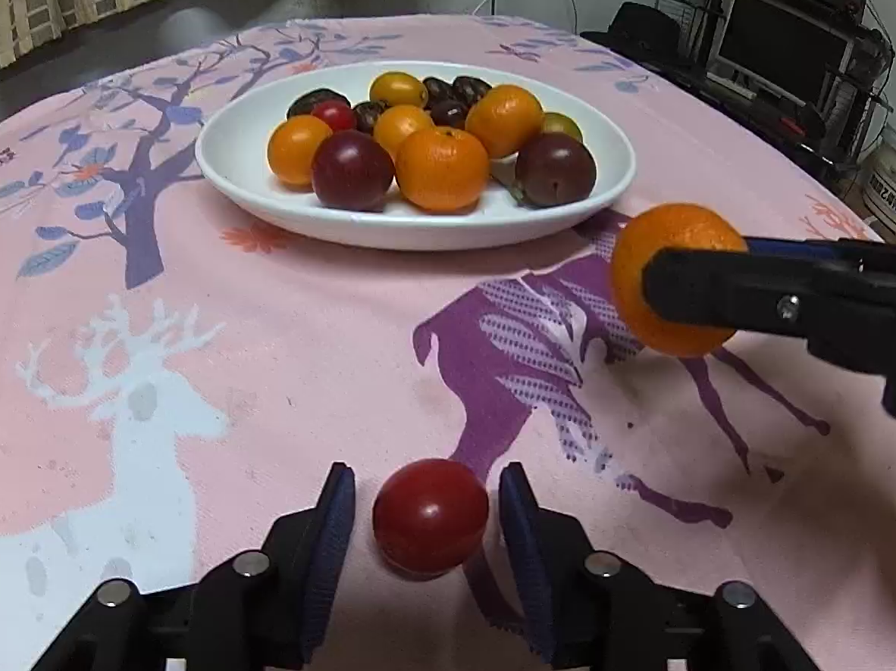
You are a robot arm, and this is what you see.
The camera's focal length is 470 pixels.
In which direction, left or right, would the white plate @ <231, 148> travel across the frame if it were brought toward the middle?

Right

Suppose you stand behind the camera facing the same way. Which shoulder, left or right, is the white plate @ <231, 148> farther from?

Right

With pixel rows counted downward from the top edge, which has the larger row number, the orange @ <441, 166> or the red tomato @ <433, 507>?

The red tomato

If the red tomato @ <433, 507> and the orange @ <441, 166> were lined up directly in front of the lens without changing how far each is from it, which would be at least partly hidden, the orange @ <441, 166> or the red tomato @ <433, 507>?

The orange

